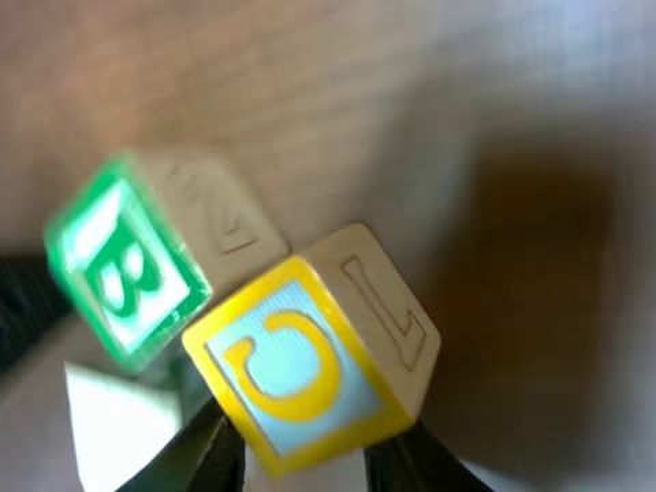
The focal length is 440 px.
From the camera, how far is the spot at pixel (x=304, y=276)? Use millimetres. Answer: 66 mm
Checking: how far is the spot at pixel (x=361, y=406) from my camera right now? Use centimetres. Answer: 6.6 cm
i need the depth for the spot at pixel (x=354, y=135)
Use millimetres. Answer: 89 mm
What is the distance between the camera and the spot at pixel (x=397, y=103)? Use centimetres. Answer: 8.5 cm
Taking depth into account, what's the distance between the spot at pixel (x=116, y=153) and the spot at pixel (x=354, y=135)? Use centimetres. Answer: 6.5 cm
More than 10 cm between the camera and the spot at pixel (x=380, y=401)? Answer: nope
